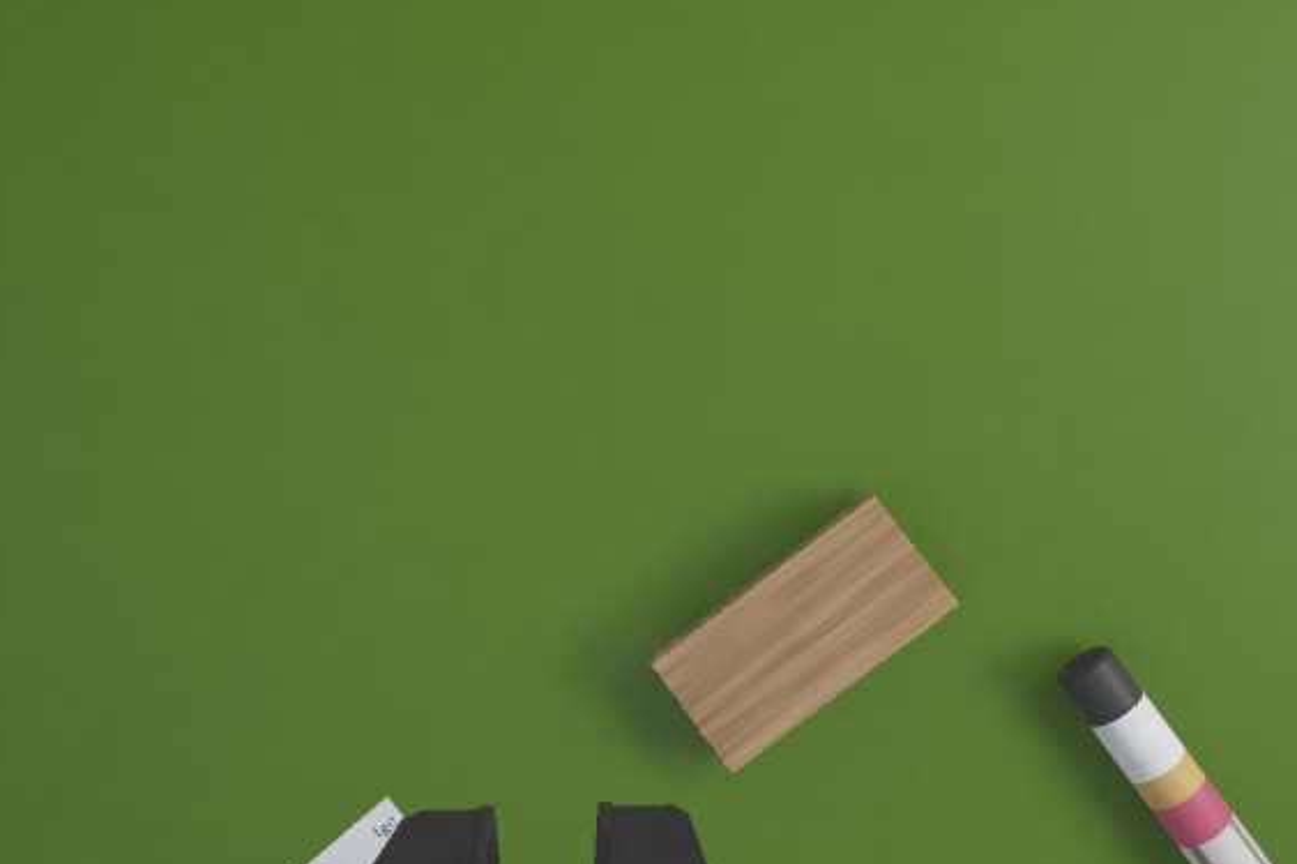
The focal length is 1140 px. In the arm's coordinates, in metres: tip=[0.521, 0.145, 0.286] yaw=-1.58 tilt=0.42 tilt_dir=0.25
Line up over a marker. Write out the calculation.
Marker: at (1210, 837)
Where the gripper would land: (719, 559)
Error right in the image: about 0.126 m
Error up in the image: about -0.071 m
Image right, in the arm's axes = (cos(yaw), sin(yaw)) = (cos(-1.58), sin(-1.58)) = (-0.009, -1.000)
Image up, in the arm's axes = (-sin(yaw), cos(yaw)) = (1.000, -0.009)
Move = error right * image right + error up * image up = 0.126 * (-0.009, -1.000) + (-0.071) * (1.000, -0.009) = (-0.072, -0.125) m
Goal = tip + move = (0.521, 0.145) + (-0.072, -0.125) = (0.449, 0.020) m
Length of the move = sqrt((-0.072)^2 + (-0.125)^2) = 0.144 m
Lined up to begin with (within 0.02 m)? 0.144 >= 0.02, so no
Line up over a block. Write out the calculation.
Block: at (802, 632)
Where the gripper would land: (719, 559)
Error right in the image: about 0.023 m
Error up in the image: about -0.018 m
Image right, in the arm's axes = (cos(yaw), sin(yaw)) = (cos(-1.58), sin(-1.58)) = (-0.009, -1.000)
Image up, in the arm's axes = (-sin(yaw), cos(yaw)) = (1.000, -0.009)
Move = error right * image right + error up * image up = 0.023 * (-0.009, -1.000) + (-0.018) * (1.000, -0.009) = (-0.018, -0.023) m
Goal = tip + move = (0.521, 0.145) + (-0.018, -0.023) = (0.503, 0.122) m
Length of the move = sqrt((-0.018)^2 + (-0.023)^2) = 0.029 m
Lined up to begin with (within 0.02 m)? 0.029 >= 0.02, so no
